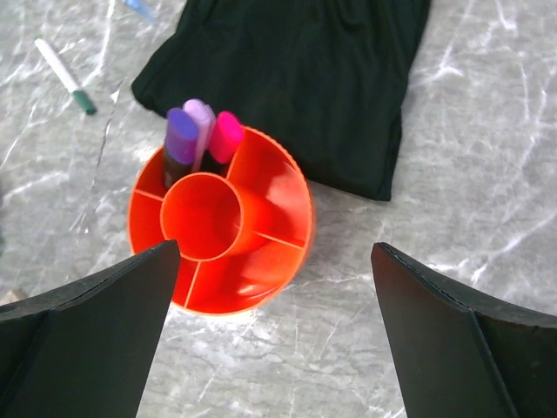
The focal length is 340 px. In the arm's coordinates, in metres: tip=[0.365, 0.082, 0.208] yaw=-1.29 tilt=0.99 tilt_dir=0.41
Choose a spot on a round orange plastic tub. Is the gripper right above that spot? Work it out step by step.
Round orange plastic tub: pixel (242, 226)
Where the gripper would land: (305, 246)
Offset right in the image ~ -0.040 m
Offset up in the image ~ 0.014 m
Image right, in the arm's axes = (cos(yaw), sin(yaw)) = (cos(-1.29), sin(-1.29)) = (0.277, -0.961)
Image up, in the arm's axes = (-sin(yaw), cos(yaw)) = (0.961, 0.277)
Move = offset right * image right + offset up * image up = -0.040 * (0.277, -0.961) + 0.014 * (0.961, 0.277) = (0.002, 0.042) m
New position = tip + move = (0.365, 0.082) + (0.002, 0.042) = (0.367, 0.124) m
Length of the move = sqrt(0.002**2 + 0.042**2) = 0.042 m
Lined up (within 0.02 m)? 0.042 >= 0.02, so no
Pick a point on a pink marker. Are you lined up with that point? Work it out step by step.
Pink marker: pixel (227, 135)
Where the gripper would land: (305, 246)
Offset right in the image ~ -0.054 m
Offset up in the image ~ 0.080 m
Image right, in the arm's axes = (cos(yaw), sin(yaw)) = (cos(-1.29), sin(-1.29)) = (0.277, -0.961)
Image up, in the arm's axes = (-sin(yaw), cos(yaw)) = (0.961, 0.277)
Move = offset right * image right + offset up * image up = -0.054 * (0.277, -0.961) + 0.080 * (0.961, 0.277) = (0.062, 0.074) m
New position = tip + move = (0.365, 0.082) + (0.062, 0.074) = (0.427, 0.156) m
Length of the move = sqrt(0.062**2 + 0.074**2) = 0.097 m
Lined up (within 0.02 m)? 0.097 >= 0.02, so no
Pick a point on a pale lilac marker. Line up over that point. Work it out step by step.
Pale lilac marker: pixel (200, 112)
Where the gripper would land: (305, 246)
Offset right in the image ~ -0.066 m
Offset up in the image ~ 0.091 m
Image right, in the arm's axes = (cos(yaw), sin(yaw)) = (cos(-1.29), sin(-1.29)) = (0.277, -0.961)
Image up, in the arm's axes = (-sin(yaw), cos(yaw)) = (0.961, 0.277)
Move = offset right * image right + offset up * image up = -0.066 * (0.277, -0.961) + 0.091 * (0.961, 0.277) = (0.069, 0.089) m
New position = tip + move = (0.365, 0.082) + (0.069, 0.089) = (0.434, 0.171) m
Length of the move = sqrt(0.069**2 + 0.089**2) = 0.113 m
Lined up already (within 0.02 m)? 0.113 >= 0.02, so no
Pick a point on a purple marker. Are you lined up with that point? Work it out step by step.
Purple marker: pixel (183, 132)
Where the gripper would land: (305, 246)
Offset right in the image ~ -0.070 m
Offset up in the image ~ 0.072 m
Image right, in the arm's axes = (cos(yaw), sin(yaw)) = (cos(-1.29), sin(-1.29)) = (0.277, -0.961)
Image up, in the arm's axes = (-sin(yaw), cos(yaw)) = (0.961, 0.277)
Move = offset right * image right + offset up * image up = -0.070 * (0.277, -0.961) + 0.072 * (0.961, 0.277) = (0.050, 0.087) m
New position = tip + move = (0.365, 0.082) + (0.050, 0.087) = (0.415, 0.169) m
Length of the move = sqrt(0.050**2 + 0.087**2) = 0.100 m
Lined up (within 0.02 m)? 0.100 >= 0.02, so no
